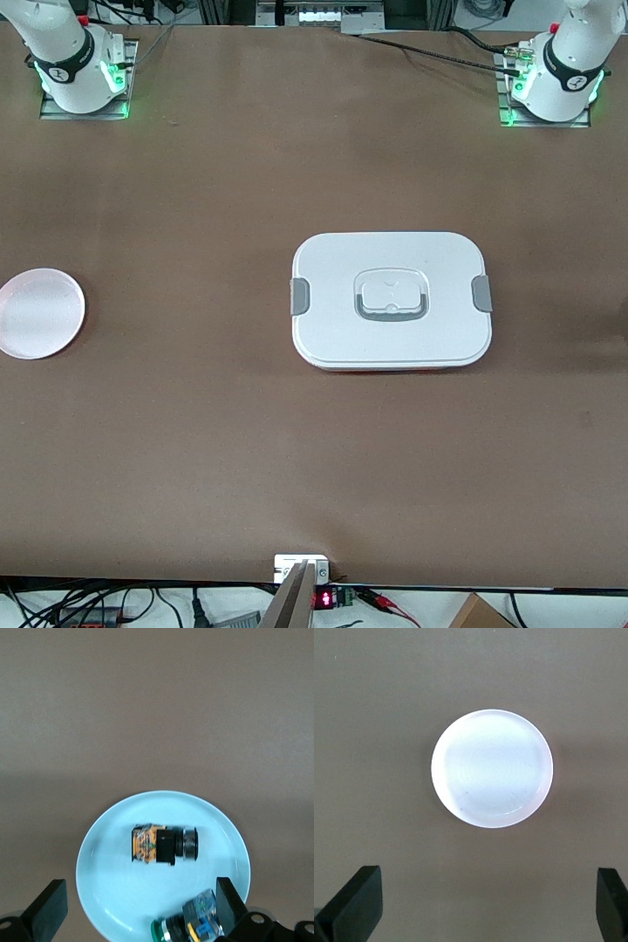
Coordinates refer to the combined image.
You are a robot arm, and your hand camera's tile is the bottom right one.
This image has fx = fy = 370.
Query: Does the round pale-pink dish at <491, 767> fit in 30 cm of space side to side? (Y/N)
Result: Y.
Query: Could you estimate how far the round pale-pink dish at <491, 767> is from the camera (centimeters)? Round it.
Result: 57 cm.
